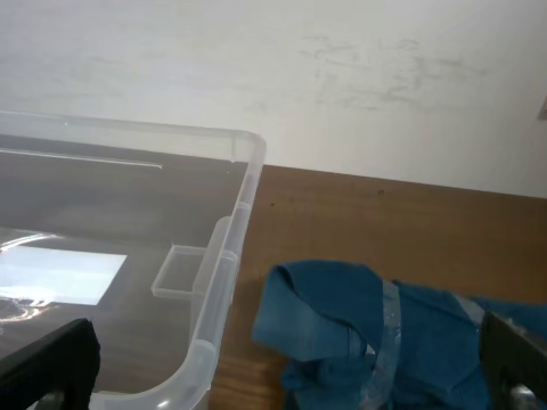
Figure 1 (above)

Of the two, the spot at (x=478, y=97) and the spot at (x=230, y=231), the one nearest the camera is the spot at (x=230, y=231).
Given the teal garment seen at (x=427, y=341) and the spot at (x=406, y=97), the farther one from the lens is the spot at (x=406, y=97).
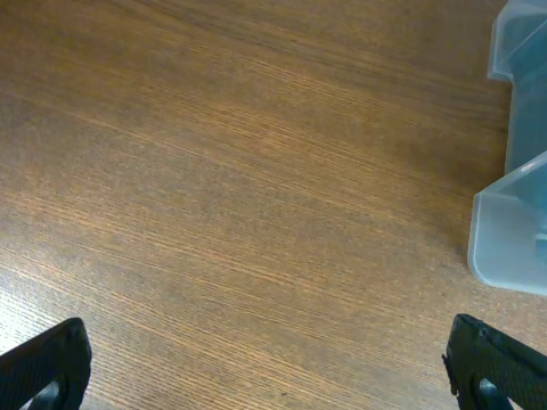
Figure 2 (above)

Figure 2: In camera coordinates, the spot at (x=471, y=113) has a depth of 11.9 inches.
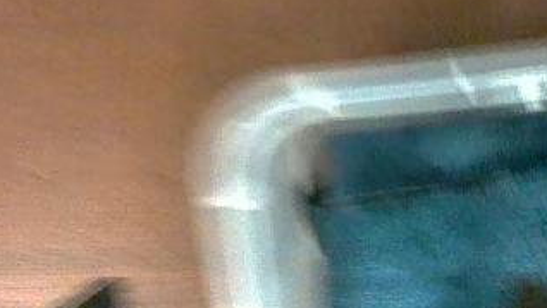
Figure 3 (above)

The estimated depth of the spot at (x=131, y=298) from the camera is 12.2 inches.
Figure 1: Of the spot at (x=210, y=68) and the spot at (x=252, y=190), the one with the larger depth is the spot at (x=210, y=68).
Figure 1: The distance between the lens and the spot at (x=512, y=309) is 10.0 inches.
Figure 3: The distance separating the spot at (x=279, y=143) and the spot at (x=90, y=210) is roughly 4.2 inches.
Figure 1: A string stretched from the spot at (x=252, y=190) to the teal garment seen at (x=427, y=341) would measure 5.9 inches.
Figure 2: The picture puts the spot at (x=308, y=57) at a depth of 12.1 inches.
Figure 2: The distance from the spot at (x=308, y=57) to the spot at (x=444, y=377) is 10.5 inches.
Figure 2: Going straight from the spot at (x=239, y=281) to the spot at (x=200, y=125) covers 4.9 inches.
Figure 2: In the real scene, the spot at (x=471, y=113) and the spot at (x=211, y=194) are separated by 8.7 inches, point to point.
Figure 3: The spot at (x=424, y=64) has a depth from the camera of 10.9 inches.
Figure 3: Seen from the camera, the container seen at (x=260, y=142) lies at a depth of 11.5 inches.
